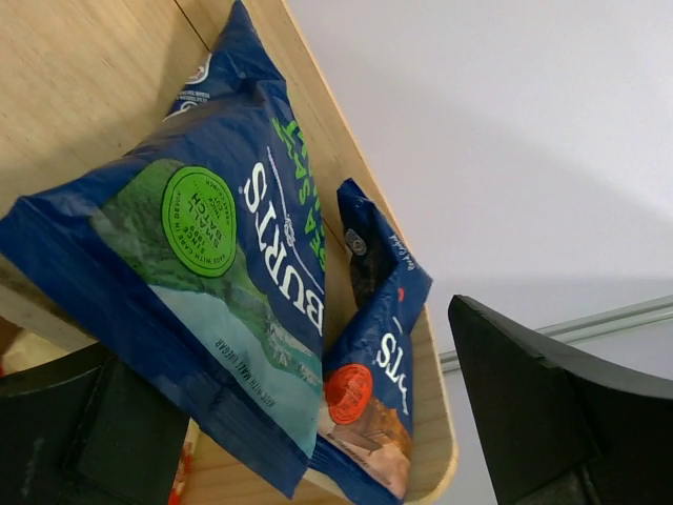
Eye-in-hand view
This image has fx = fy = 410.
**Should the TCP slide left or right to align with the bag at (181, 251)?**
left

